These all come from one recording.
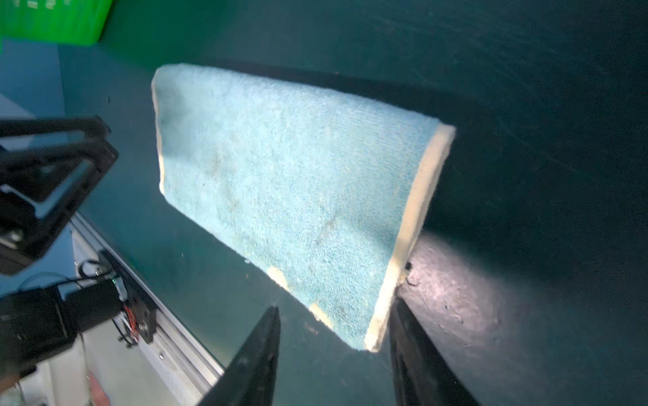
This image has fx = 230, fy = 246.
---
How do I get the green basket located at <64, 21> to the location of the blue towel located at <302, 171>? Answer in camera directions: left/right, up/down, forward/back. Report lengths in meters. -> Right by 0.302 meters; down by 0.178 meters; back by 0.129 meters.
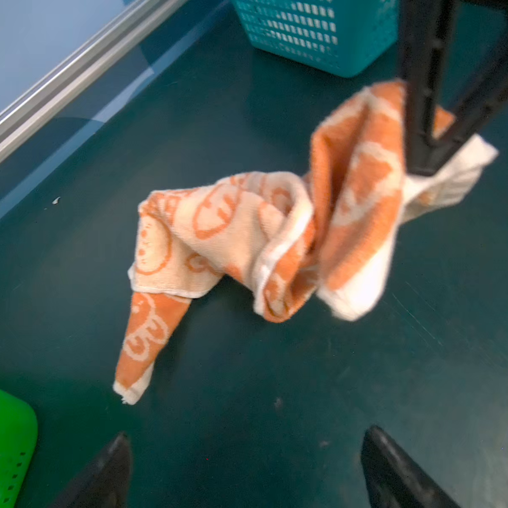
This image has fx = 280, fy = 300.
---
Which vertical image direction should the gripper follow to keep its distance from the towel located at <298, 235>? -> Down.
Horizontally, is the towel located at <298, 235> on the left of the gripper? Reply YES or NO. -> NO.
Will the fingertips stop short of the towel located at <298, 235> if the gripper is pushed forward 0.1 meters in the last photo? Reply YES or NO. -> NO.
